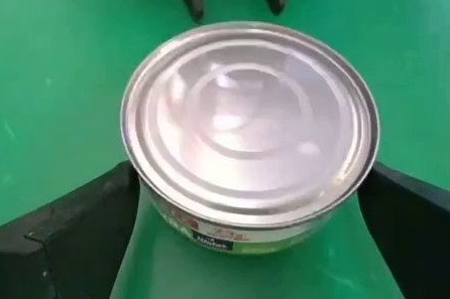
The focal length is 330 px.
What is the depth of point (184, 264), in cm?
11.2
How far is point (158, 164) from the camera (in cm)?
8.9
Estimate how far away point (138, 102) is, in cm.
10.0
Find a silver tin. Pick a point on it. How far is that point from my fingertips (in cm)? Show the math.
Where the fingertips would meet: pixel (249, 174), depth ≈ 10.9 cm
Silver tin: pixel (250, 127), depth ≈ 9.4 cm
Ahead = object depth - fingertip depth = 9.4 - 10.9 = -1.5 cm
Right of the fingertips ≈ -0.1 cm
Down from the fingertips ≈ -1.6 cm
Distance = sqrt(ahead^2 + right^2 + down^2) = sqrt((-1.5)^2 + (-0.1)^2 + (-1.6)^2) = 2.2 cm
